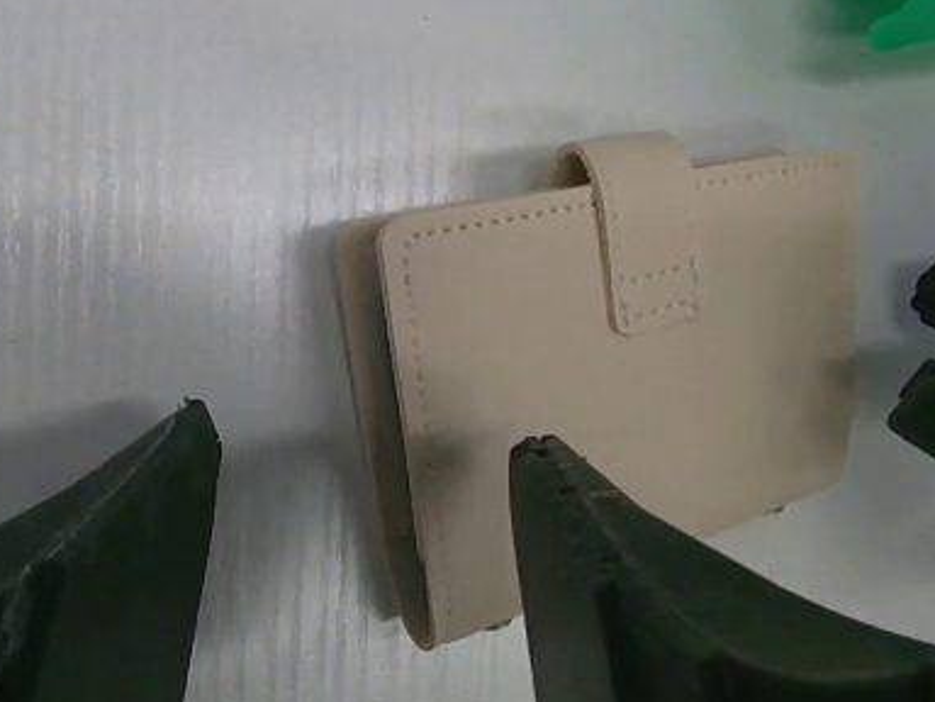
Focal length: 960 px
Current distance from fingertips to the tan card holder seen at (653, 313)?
62 mm
